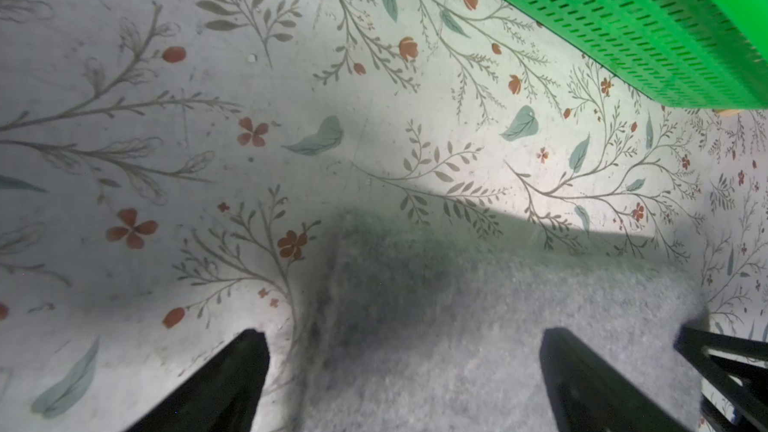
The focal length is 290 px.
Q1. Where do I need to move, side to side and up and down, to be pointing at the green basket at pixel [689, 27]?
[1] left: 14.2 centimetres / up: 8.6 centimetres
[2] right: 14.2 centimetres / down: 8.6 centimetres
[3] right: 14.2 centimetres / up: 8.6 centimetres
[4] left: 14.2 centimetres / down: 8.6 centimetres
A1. 3

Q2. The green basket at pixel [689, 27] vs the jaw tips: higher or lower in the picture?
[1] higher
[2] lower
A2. 1

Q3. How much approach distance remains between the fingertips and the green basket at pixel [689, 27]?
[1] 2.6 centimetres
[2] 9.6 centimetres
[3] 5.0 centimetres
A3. 2

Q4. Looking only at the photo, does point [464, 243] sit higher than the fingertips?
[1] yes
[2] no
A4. 1

